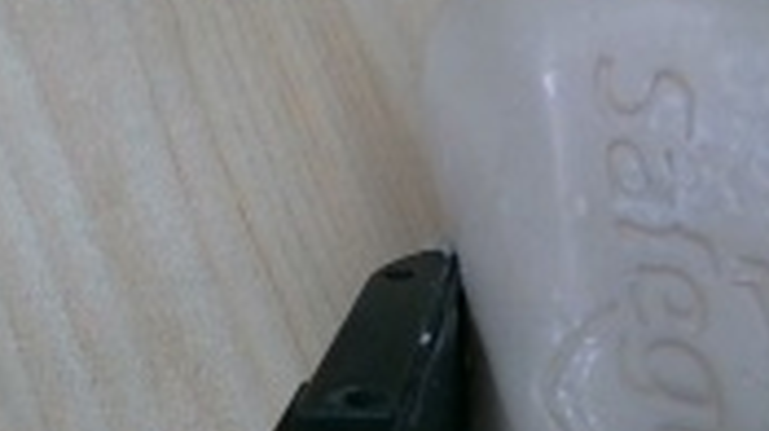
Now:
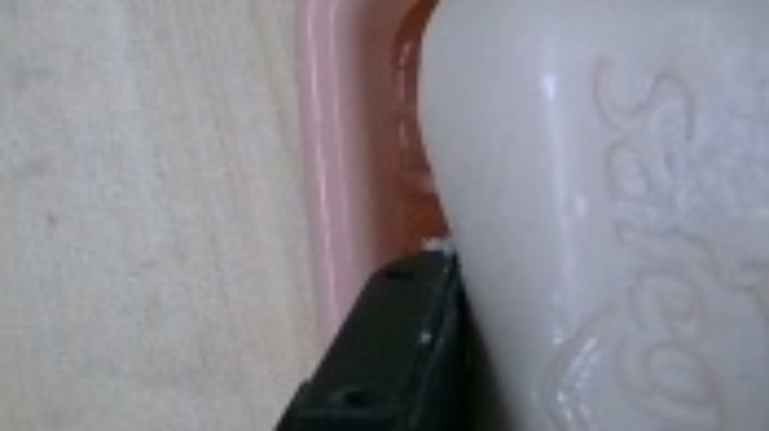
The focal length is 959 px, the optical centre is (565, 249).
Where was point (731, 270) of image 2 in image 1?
moved
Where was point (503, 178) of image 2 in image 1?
moved
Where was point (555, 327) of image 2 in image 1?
moved
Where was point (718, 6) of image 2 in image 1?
moved
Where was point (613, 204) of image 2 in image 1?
moved
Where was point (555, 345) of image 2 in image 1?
moved
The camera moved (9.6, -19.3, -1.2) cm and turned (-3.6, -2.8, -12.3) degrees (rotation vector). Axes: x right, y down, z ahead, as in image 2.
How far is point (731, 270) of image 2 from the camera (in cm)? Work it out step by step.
In image 1: it moved, so can't triangulate
Depth by eye: about 7.3 cm
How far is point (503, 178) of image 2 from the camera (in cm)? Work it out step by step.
In image 1: it moved, so can't triangulate
Depth by eye: about 7.7 cm
